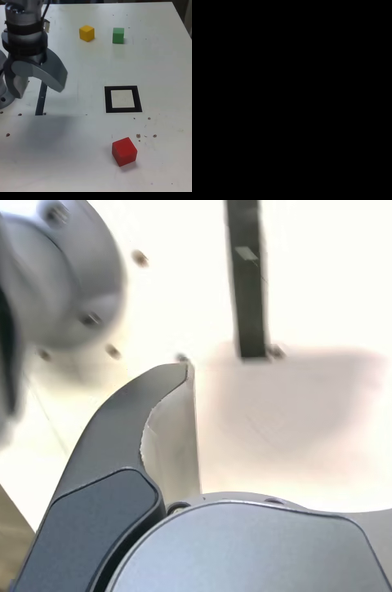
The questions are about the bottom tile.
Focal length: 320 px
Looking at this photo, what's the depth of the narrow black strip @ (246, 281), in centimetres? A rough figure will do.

19 cm, roughly.

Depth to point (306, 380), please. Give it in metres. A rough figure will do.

The depth is 0.22 m.

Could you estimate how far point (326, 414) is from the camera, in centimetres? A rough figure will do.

Close to 23 cm.

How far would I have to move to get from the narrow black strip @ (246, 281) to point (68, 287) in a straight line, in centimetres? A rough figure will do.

Estimated: 10 cm.

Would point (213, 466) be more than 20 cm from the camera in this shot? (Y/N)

Y

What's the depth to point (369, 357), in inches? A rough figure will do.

About 8 in.

